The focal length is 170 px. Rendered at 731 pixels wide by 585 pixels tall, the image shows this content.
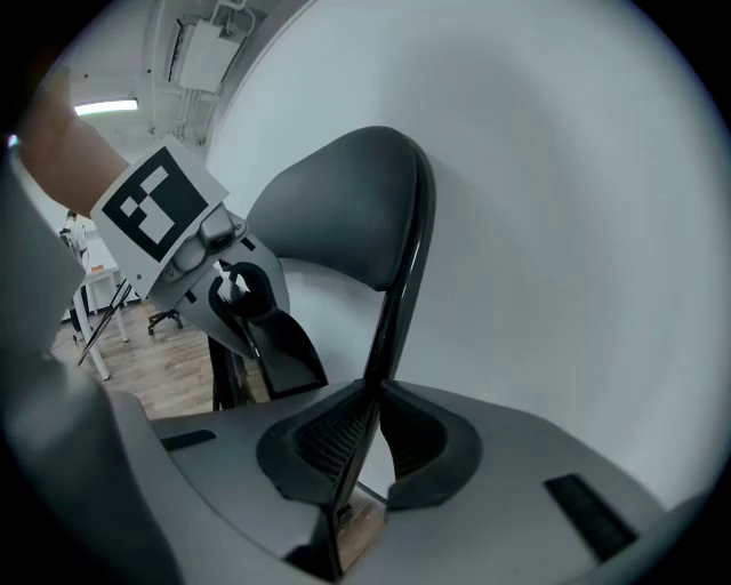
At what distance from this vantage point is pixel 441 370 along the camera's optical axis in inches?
8.91

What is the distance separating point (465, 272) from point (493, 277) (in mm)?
35

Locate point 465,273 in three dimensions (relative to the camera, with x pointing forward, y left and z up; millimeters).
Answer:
(194, -117, 24)

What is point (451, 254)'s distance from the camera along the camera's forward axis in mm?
198

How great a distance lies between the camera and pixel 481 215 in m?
0.17

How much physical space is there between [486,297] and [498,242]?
0.220ft

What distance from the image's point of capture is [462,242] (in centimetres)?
18.9

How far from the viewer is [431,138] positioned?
179mm

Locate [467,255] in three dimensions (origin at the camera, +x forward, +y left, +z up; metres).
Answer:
(0.188, -0.118, 0.046)

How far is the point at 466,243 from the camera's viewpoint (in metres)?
0.19

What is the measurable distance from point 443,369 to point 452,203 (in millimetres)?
223

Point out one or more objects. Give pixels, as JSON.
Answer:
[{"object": "thin black frame tube", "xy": [393, 307]}]

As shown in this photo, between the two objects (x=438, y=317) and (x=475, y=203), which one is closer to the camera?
(x=475, y=203)

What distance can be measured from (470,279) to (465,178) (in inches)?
4.91

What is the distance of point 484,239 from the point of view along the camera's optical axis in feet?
0.57

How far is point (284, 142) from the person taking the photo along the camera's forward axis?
313 millimetres
